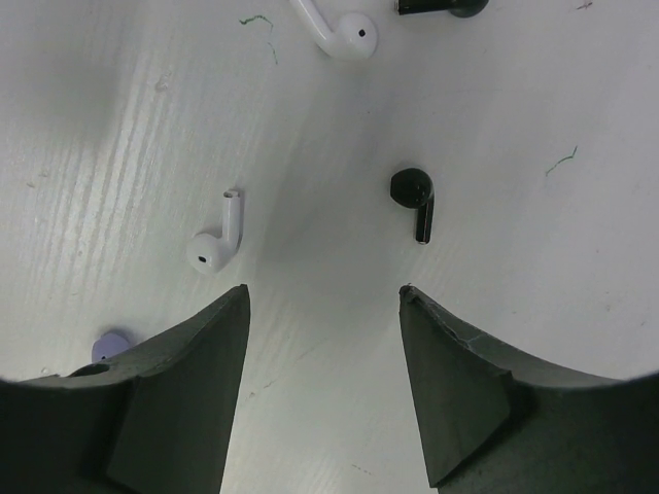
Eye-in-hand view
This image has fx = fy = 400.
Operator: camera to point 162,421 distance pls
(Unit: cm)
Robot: 7.0 cm
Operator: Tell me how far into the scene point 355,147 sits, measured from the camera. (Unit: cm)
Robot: 15.4 cm
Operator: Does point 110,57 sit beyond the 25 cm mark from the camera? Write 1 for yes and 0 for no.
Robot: 0
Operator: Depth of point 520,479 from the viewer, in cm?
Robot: 6.4 cm
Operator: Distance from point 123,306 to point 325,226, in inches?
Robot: 3.4 in
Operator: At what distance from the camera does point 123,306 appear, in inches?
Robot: 6.3 in
